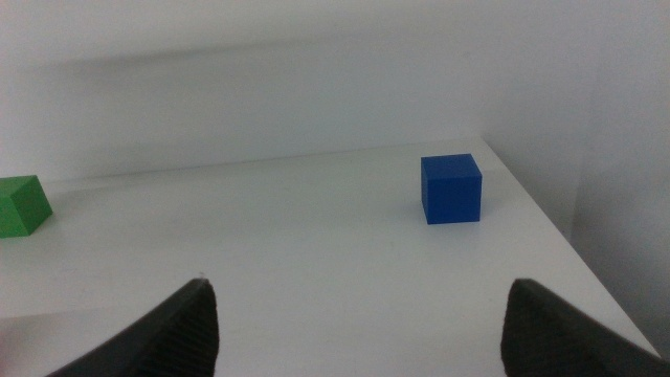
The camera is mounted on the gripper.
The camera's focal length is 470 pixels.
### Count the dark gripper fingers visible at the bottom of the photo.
Two fingers

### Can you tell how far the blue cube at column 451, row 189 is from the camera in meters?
0.443 m

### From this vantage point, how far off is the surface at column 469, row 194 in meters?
0.446 m

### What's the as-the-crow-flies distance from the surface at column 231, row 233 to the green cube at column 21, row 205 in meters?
0.239 m

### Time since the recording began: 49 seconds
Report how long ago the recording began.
The recording began 49 seconds ago.

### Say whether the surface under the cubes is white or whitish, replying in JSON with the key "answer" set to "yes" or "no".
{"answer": "yes"}

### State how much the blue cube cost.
Can't tell from the photo.

